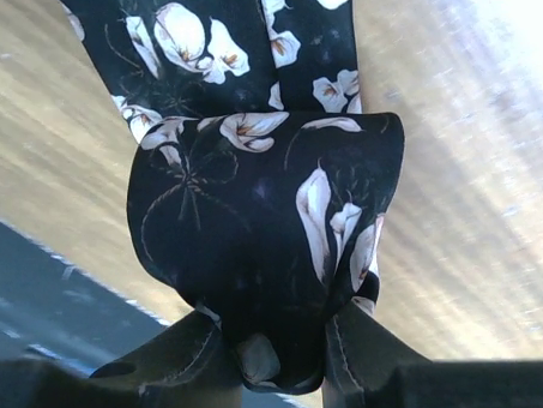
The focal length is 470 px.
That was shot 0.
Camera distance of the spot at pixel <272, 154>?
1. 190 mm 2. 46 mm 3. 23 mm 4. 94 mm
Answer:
4. 94 mm
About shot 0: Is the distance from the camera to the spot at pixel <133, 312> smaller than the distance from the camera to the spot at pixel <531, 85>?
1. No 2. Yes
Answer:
1. No
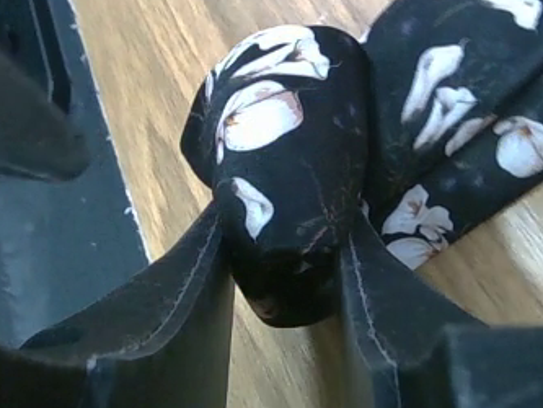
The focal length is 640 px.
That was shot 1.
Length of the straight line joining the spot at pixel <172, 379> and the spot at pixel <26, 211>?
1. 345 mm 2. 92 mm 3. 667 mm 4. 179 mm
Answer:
4. 179 mm
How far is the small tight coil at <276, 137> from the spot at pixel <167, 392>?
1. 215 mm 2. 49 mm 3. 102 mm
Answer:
2. 49 mm
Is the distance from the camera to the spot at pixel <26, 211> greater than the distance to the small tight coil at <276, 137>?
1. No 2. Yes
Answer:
2. Yes
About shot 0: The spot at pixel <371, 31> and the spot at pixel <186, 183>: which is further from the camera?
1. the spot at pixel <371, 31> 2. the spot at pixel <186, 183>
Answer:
1. the spot at pixel <371, 31>
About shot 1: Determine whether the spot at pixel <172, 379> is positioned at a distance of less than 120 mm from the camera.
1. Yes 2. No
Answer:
1. Yes
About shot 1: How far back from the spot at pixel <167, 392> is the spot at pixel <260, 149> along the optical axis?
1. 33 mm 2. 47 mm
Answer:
1. 33 mm
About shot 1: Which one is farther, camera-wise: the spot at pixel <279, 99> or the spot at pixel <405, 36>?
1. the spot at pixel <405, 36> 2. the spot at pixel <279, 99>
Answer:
1. the spot at pixel <405, 36>
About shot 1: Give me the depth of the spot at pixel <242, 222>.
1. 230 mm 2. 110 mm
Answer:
2. 110 mm
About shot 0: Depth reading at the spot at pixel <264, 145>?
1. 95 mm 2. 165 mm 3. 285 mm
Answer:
1. 95 mm
